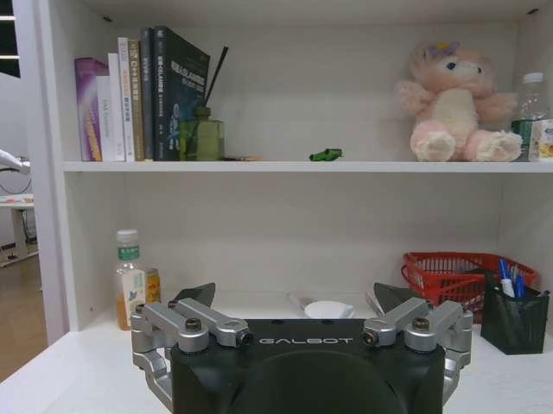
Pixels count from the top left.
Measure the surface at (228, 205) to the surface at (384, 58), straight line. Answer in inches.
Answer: 20.9
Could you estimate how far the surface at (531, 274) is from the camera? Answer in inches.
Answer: 27.9
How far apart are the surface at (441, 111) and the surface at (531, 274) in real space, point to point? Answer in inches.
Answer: 15.4
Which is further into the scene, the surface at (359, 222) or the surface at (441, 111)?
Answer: surface at (359, 222)
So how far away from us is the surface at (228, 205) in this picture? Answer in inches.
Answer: 35.1
